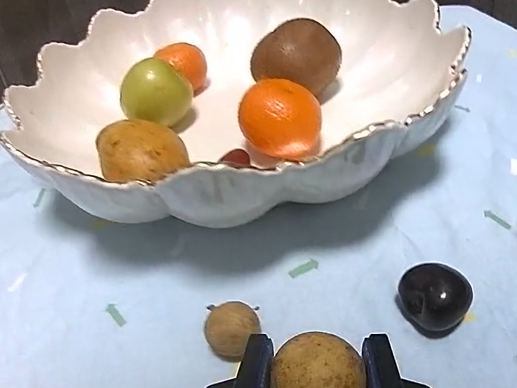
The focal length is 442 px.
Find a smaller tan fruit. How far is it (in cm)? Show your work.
Position in the image: (233, 327)
Edge pixels: (205, 337), (260, 326)
Apparent size = sqrt((260 - 205)**2 + (337 - 326)**2) = 56 px
Actual size ~ 2.2 cm
Distance from the camera = focal length * actual size / apparent size = 442 * 2.2 / 56 = 17.4 cm
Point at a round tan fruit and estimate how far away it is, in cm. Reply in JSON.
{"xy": [317, 381], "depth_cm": 10.1}
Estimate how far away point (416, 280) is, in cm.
16.8
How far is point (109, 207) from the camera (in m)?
0.17
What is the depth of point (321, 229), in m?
0.22
